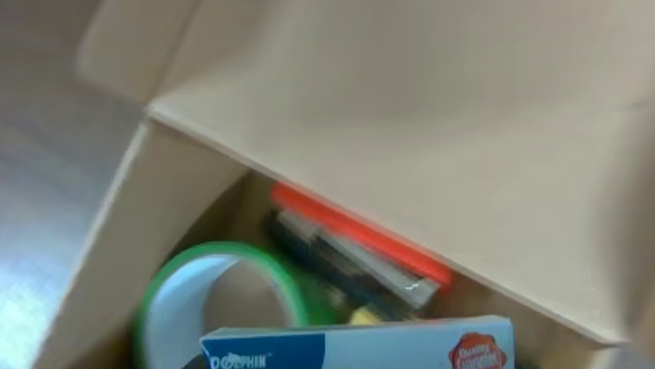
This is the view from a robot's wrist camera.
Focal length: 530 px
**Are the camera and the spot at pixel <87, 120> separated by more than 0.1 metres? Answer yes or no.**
Yes.

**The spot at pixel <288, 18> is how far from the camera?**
0.204 metres.

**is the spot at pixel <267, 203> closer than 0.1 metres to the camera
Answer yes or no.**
No.

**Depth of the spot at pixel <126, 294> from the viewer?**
0.255 metres.

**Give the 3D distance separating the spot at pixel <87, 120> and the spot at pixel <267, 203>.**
0.139 metres.

